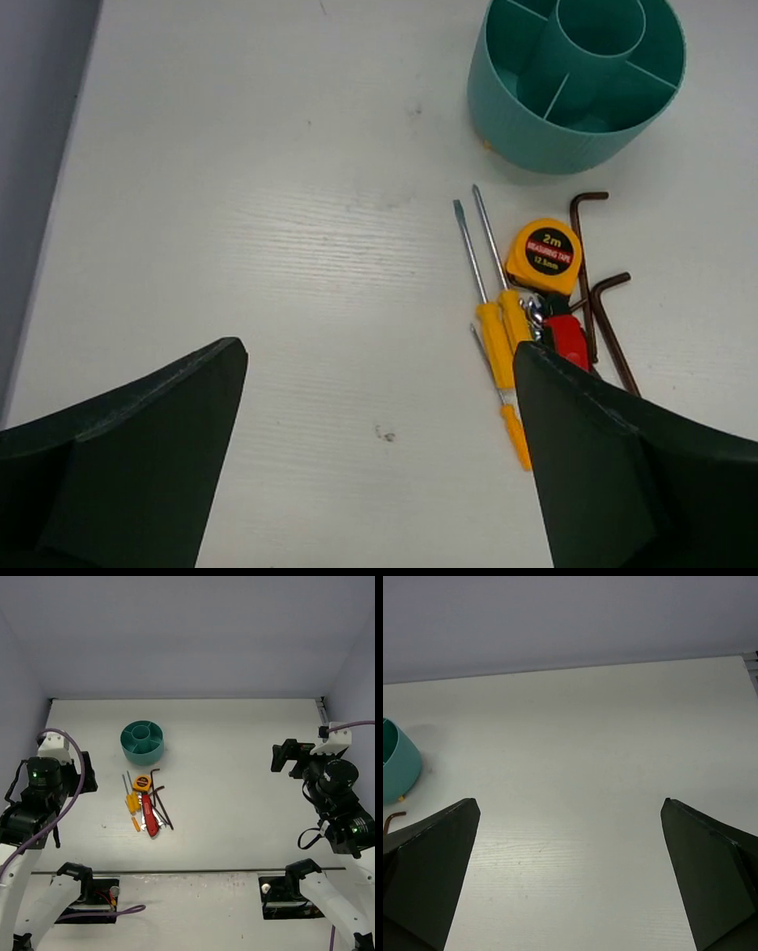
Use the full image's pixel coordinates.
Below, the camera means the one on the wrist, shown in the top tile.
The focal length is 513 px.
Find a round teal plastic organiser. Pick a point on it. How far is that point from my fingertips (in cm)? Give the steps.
Where the fingertips would meet: pixel (378, 349), depth ≈ 14.9 cm
Round teal plastic organiser: pixel (546, 134), depth ≈ 35.1 cm
Ahead = object depth - fingertip depth = 35.1 - 14.9 = 20.2 cm
Right of the fingertips ≈ 10.9 cm
Down from the fingertips ≈ -12.6 cm
Distance = √(ahead² + right² + down²) = √(20.2² + 10.9² + (-12.6)²) = 26.2 cm
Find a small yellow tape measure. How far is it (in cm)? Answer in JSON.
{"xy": [542, 251], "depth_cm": 40.2}
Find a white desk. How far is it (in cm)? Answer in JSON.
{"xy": [246, 232], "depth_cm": 41.5}
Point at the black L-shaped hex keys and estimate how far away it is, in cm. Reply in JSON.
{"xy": [609, 284], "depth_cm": 41.7}
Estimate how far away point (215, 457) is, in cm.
12.8
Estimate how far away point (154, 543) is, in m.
0.096
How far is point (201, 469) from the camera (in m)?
0.119
